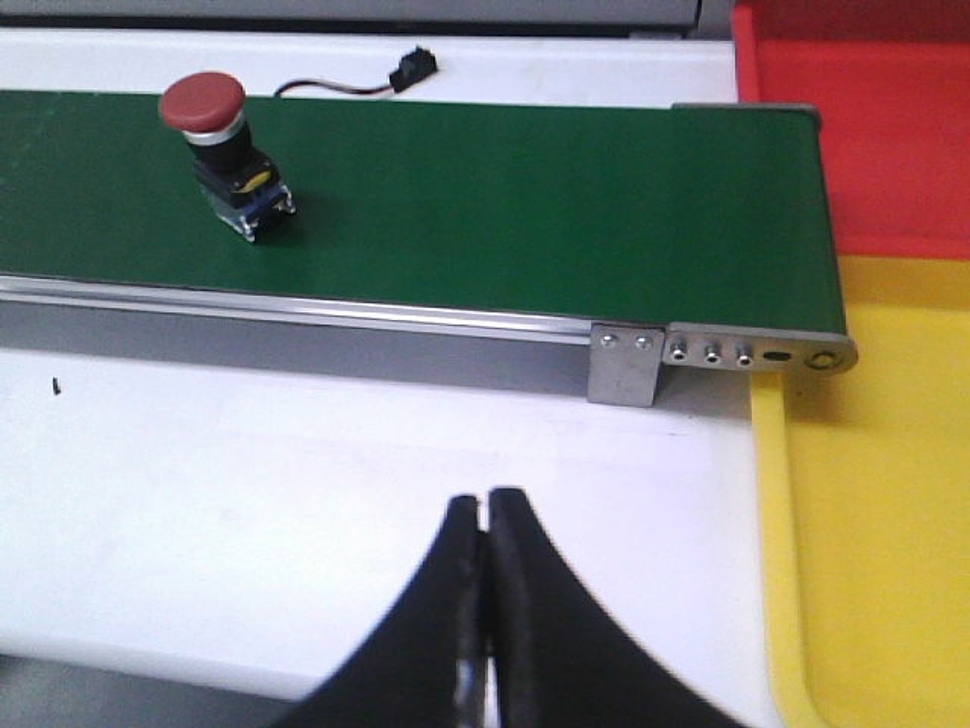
Which gripper side, left or right, should face away from the red button at (x=203, y=102) for a sideways push, as the camera sees it?
Answer: right
Before grasping, the arm should get the red button at (x=203, y=102) into the image centre. Should the camera yaw left or right?
Answer: left
